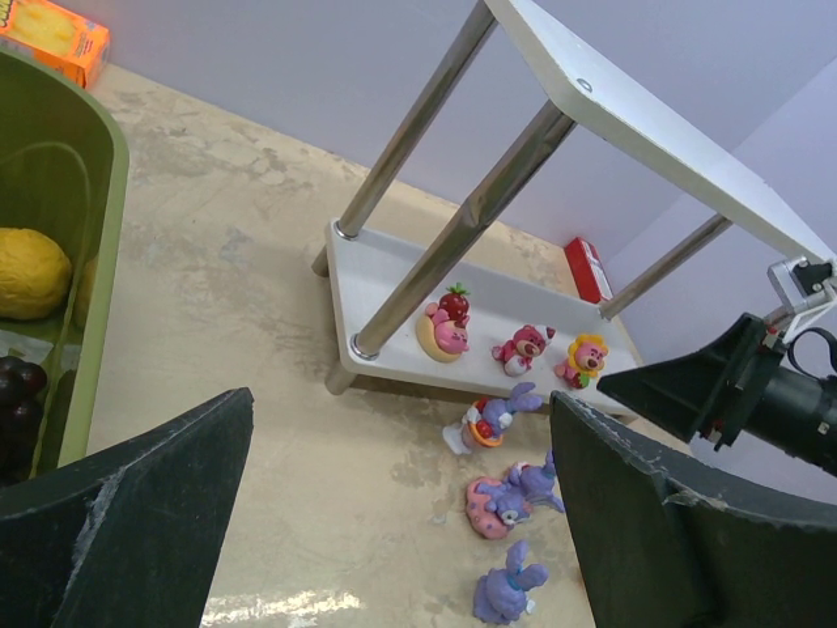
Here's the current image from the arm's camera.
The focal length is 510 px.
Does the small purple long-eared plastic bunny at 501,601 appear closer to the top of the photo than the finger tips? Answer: no
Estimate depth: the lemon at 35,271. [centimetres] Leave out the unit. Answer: 33
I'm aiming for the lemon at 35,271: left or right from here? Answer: left
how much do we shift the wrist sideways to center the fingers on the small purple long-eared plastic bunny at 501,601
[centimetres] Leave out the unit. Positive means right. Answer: +7
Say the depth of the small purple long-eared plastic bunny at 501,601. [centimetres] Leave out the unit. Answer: 42
